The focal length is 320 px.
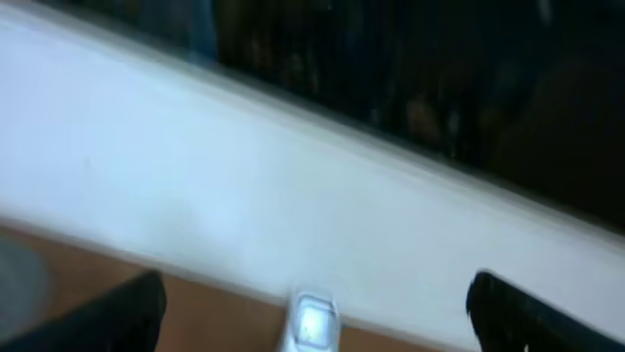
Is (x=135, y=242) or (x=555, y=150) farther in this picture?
(x=135, y=242)

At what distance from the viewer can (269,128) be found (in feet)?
1.563

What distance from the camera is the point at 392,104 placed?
0.500 meters

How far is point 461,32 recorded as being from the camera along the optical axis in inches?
17.95

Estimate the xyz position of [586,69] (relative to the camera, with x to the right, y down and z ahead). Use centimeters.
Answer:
(41.5, -16.3, 48.0)

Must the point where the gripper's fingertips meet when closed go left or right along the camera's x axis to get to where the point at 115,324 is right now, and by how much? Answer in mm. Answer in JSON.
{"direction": "left", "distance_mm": 48}

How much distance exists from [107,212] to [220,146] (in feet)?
0.834

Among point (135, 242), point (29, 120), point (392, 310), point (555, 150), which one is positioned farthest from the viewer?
point (392, 310)

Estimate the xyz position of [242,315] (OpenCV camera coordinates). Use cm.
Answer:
(-12.9, 24.8, 56.5)

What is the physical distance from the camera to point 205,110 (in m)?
0.465

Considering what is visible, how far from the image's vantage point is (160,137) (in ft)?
1.594

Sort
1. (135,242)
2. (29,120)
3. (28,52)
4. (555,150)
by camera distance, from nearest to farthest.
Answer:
1. (28,52)
2. (29,120)
3. (555,150)
4. (135,242)

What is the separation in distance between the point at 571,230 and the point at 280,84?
571 millimetres

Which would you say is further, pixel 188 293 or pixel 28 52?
pixel 188 293

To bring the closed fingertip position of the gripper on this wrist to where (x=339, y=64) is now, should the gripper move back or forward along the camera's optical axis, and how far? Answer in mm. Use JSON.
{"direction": "forward", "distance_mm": 375}

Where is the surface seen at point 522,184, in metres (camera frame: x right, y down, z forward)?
(0.377, 0.014, 0.570)

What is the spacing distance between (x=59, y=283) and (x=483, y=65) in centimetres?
73.1

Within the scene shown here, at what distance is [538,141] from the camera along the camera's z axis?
1.746ft

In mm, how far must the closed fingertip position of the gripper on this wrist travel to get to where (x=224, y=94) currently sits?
409

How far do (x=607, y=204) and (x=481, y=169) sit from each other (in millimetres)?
273

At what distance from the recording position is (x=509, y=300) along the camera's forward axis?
7.6 cm

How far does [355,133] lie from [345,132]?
0.017m

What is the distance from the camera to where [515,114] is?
0.512 metres

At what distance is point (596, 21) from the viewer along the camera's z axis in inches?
17.74

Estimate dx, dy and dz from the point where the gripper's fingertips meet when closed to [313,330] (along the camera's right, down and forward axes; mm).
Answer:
(-1, 220, 429)

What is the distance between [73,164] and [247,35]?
352 mm
